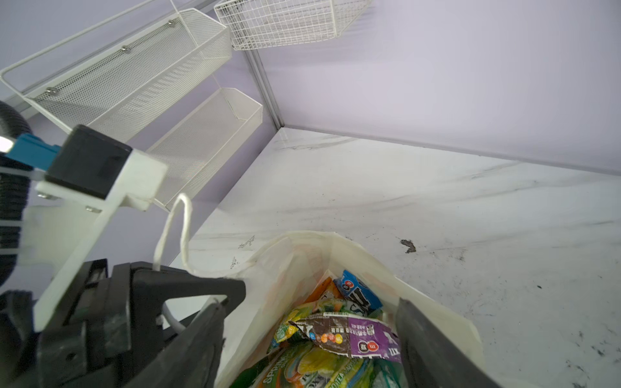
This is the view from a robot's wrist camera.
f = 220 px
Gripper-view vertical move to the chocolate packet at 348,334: down
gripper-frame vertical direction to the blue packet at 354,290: down
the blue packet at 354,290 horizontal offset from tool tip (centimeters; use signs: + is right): 7.0
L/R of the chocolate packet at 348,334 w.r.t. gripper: right
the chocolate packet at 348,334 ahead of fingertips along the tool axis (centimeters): 7.6
